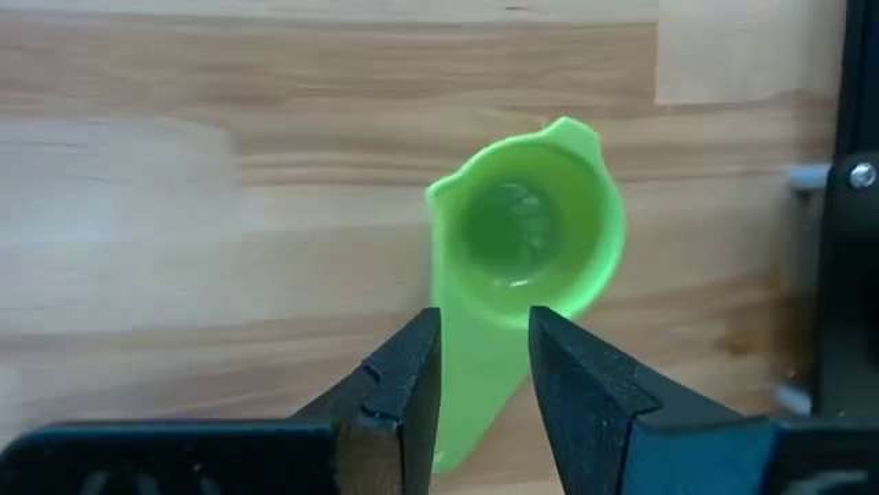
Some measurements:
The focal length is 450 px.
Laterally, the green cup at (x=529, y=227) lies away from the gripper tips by 2.3 centimeters right.
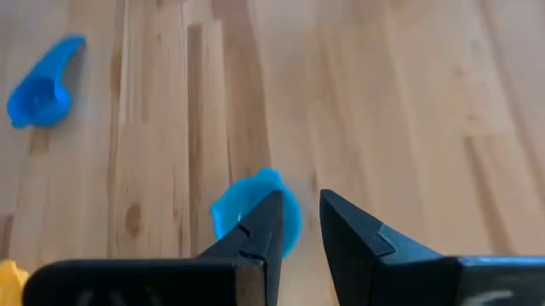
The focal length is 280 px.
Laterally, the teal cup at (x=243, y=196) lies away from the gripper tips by 4.1 centimeters left.
